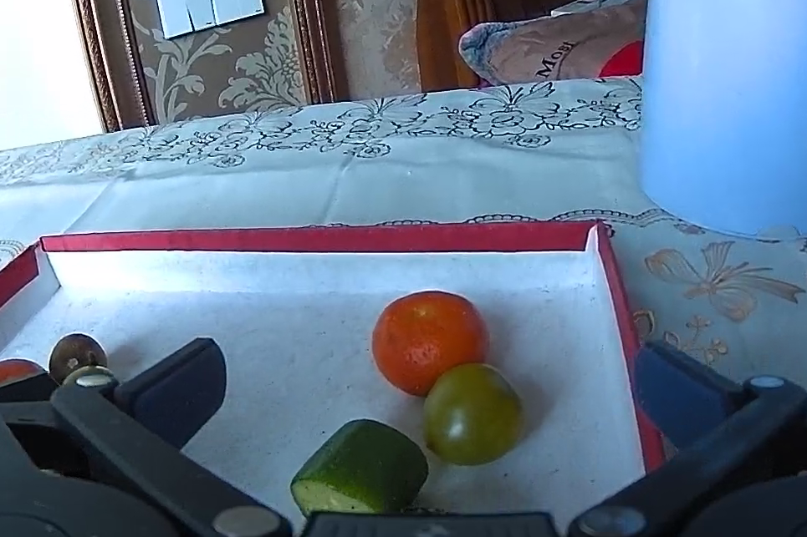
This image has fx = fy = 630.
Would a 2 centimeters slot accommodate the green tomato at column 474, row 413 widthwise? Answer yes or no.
No.
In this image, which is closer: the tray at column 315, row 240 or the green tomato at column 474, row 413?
It's the green tomato.
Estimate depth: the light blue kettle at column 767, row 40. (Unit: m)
That's 0.280 meters.
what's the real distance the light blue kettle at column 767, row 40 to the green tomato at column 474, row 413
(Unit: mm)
About 235 millimeters.
